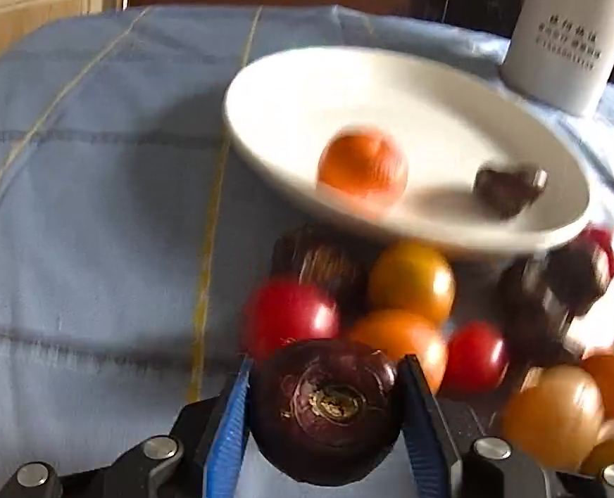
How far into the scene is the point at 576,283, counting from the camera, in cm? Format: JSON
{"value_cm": 18.9}
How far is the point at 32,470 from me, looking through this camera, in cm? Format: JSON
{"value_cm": 6.2}
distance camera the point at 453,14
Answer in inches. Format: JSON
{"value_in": 40.6}
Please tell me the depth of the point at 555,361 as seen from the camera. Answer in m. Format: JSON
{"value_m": 0.155}
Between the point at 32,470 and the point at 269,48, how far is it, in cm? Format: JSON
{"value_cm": 45.5}
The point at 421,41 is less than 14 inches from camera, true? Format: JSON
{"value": false}
